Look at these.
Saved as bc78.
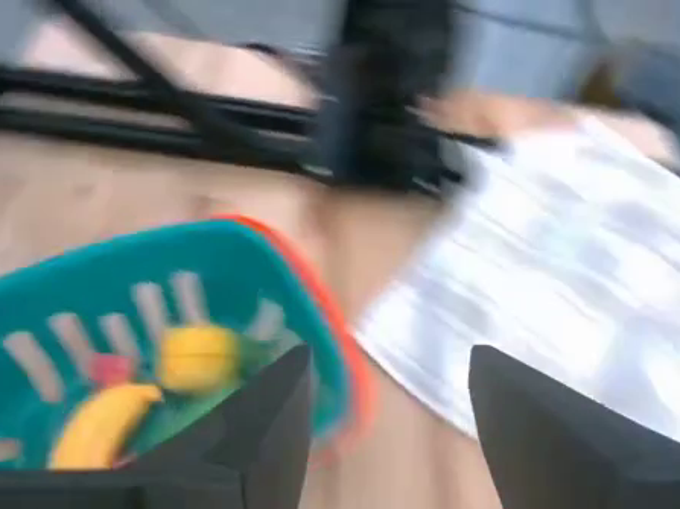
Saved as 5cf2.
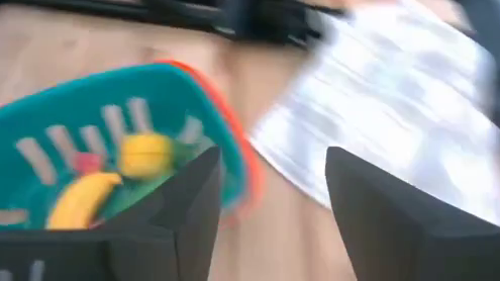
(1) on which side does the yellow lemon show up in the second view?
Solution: Left.
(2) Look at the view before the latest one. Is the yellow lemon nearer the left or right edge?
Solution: Left.
